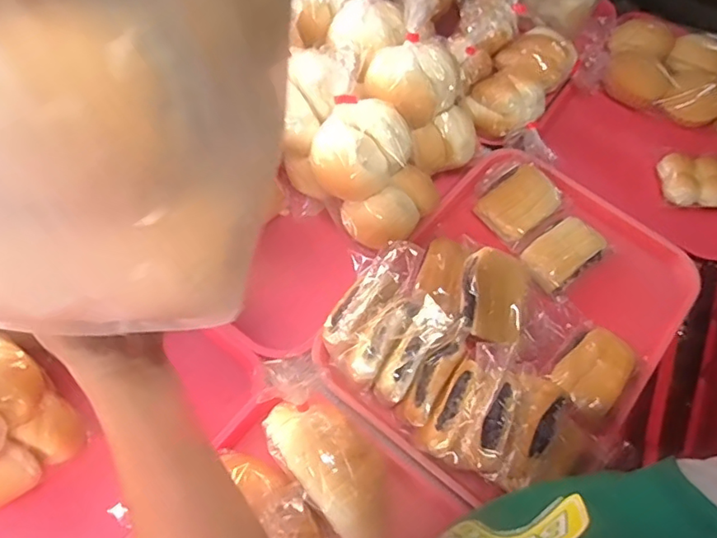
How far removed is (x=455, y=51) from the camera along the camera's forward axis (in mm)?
757

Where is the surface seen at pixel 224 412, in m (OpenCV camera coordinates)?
(-0.133, 0.144, 0.548)

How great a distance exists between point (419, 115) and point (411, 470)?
0.386 m

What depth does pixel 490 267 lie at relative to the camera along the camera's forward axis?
60.0 centimetres

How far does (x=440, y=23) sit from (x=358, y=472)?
2.159 feet

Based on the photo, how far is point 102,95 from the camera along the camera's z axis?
7.75 inches

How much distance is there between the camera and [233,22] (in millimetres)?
257

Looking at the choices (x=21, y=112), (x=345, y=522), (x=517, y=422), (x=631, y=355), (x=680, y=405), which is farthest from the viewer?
(x=680, y=405)

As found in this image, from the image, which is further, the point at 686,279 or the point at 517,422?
the point at 686,279

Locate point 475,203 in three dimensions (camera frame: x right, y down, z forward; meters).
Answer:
(0.144, -0.080, 0.691)

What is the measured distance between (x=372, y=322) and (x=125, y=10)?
38.6 cm

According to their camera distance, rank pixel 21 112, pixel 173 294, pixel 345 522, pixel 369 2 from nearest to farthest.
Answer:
pixel 21 112
pixel 173 294
pixel 345 522
pixel 369 2

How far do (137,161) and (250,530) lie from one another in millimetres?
244

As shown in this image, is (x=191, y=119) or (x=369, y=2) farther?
(x=369, y=2)

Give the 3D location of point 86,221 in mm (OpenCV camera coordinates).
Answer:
(-109, -19, 227)

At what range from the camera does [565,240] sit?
66.1cm

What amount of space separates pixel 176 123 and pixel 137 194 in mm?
32

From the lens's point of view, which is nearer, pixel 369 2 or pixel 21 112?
pixel 21 112

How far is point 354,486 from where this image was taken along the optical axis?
44.6cm

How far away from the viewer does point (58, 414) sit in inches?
19.49

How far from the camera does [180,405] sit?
1.229 feet

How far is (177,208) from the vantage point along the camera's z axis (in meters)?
0.238

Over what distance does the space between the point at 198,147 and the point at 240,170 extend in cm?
3.5
